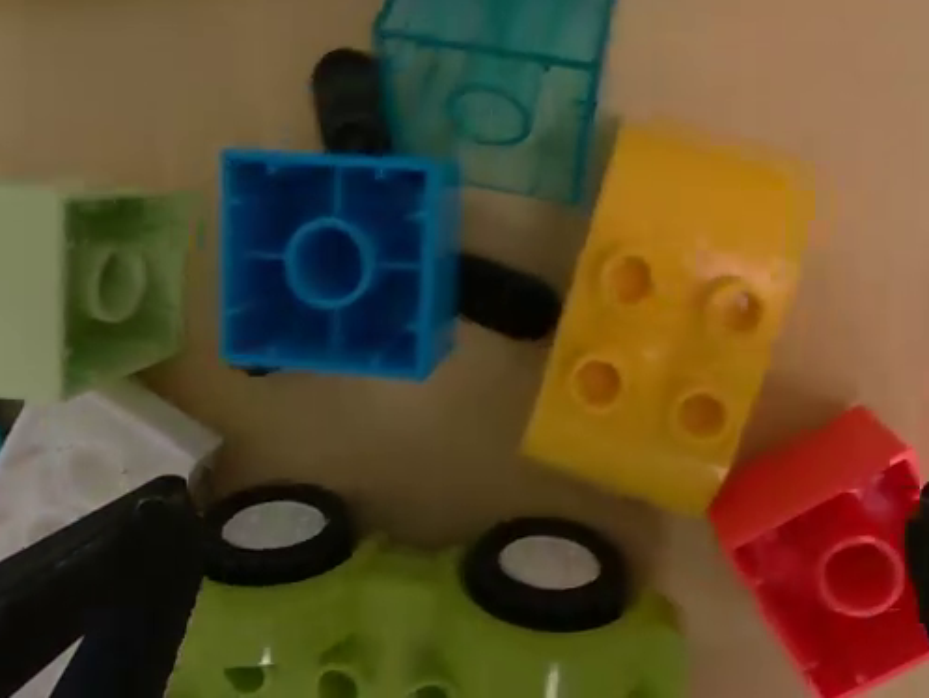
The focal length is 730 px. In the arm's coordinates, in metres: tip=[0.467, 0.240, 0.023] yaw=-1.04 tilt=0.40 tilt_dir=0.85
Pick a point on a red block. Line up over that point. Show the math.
Red block: pixel (829, 551)
Where the gripper would land: (569, 462)
Offset right in the picture ~ 0.040 m
Offset up in the picture ~ -0.012 m
Picture right, in the arm's axes = (cos(yaw), sin(yaw)) = (cos(-1.04), sin(-1.04)) = (0.506, -0.862)
Picture up, in the arm's axes = (-sin(yaw), cos(yaw)) = (0.862, 0.506)
Move = offset right * picture right + offset up * picture up = 0.040 * (0.506, -0.862) + (-0.012) * (0.862, 0.506) = (0.010, -0.041) m
Target = tip + move = (0.467, 0.240) + (0.010, -0.041) = (0.477, 0.199) m
Length of the move = sqrt(0.010**2 + (-0.041)**2) = 0.042 m
Lined up before moving (within 0.02 m)? 0.042 >= 0.02, so no
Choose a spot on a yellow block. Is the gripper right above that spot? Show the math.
Yellow block: pixel (676, 316)
Where the gripper would land: (569, 462)
Offset right in the picture ~ 0.016 m
Offset up in the picture ~ 0.024 m
Picture right, in the arm's axes = (cos(yaw), sin(yaw)) = (cos(-1.04), sin(-1.04)) = (0.506, -0.862)
Picture up, in the arm's axes = (-sin(yaw), cos(yaw)) = (0.862, 0.506)
Move = offset right * picture right + offset up * picture up = 0.016 * (0.506, -0.862) + 0.024 * (0.862, 0.506) = (0.029, -0.002) m
Target = tip + move = (0.467, 0.240) + (0.029, -0.002) = (0.496, 0.238) m
Length of the move = sqrt(0.029**2 + (-0.002)**2) = 0.029 m
Lined up (within 0.02 m)? 0.029 >= 0.02, so no
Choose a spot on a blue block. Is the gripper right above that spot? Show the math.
Blue block: pixel (340, 264)
Where the gripper would land: (569, 462)
Offset right in the picture ~ -0.034 m
Offset up in the picture ~ 0.033 m
Picture right, in the arm's axes = (cos(yaw), sin(yaw)) = (cos(-1.04), sin(-1.04)) = (0.506, -0.862)
Picture up, in the arm's axes = (-sin(yaw), cos(yaw)) = (0.862, 0.506)
Move = offset right * picture right + offset up * picture up = -0.034 * (0.506, -0.862) + 0.033 * (0.862, 0.506) = (0.011, 0.046) m
Target = tip + move = (0.467, 0.240) + (0.011, 0.046) = (0.478, 0.286) m
Length of the move = sqrt(0.011**2 + 0.046**2) = 0.047 m
Lined up (within 0.02 m)? 0.047 >= 0.02, so no
